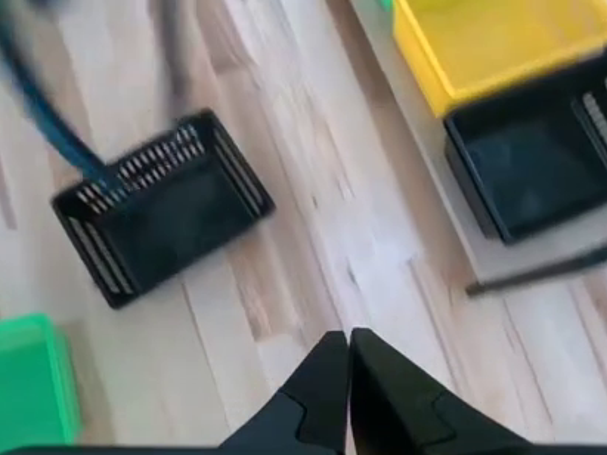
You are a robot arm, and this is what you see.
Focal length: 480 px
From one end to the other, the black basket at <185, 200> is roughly 17 centimeters.
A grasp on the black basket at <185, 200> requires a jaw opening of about 11 centimeters.
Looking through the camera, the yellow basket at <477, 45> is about 44 centimeters away.
